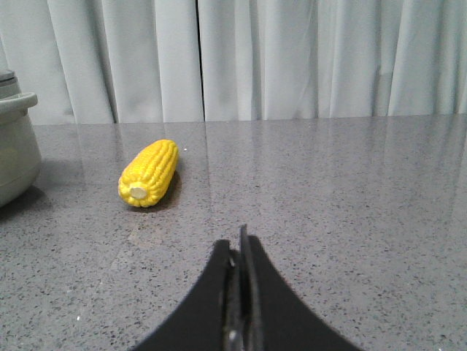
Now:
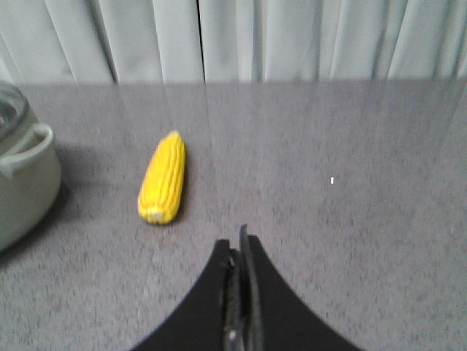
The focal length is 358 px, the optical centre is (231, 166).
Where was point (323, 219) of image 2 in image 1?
[333, 204]
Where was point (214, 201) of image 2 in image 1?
[207, 193]
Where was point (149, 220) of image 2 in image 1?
[130, 201]
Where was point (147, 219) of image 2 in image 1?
[128, 198]
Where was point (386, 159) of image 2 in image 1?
[397, 162]
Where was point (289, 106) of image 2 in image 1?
[289, 133]
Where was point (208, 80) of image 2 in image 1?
[207, 118]
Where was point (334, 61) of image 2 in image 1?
[333, 99]
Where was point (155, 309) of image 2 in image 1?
[123, 280]
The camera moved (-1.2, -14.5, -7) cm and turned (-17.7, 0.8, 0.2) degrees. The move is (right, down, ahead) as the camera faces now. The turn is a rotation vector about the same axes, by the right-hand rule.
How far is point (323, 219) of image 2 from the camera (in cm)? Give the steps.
Match in image 1: (333, 204)
Lens distortion: small
Without the rotation = (333, 204) rotated by (17.7, -0.8, -0.2) degrees = (329, 92)
Disparity in y = 92 - 219 = -127 px
Pixels from centre = 92 - 166 = -74 px
Depth = (focal length * move down - pixels from centre * move ahead) / disparity = (358 * (-14.5) - (-74) * (-7)) / (-127) = (-5191 - 518) / (-127) = -5709 / (-127) = 45.0 cm
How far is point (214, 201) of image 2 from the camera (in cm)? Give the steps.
Match in image 1: (207, 193)
Lens distortion: small
Without the rotation = (207, 193) rotated by (17.7, -0.8, -0.2) degrees = (201, 81)
Disparity in y = 81 - 201 = -120 px
Pixels from centre = 81 - 166 = -85 px
Depth = (focal length * move down - pixels from centre * move ahead) / disparity = (358 * (-14.5) - (-85) * (-7)) / (-120) = (-5191 - 595) / (-120) = -5786 / (-120) = 48.2 cm
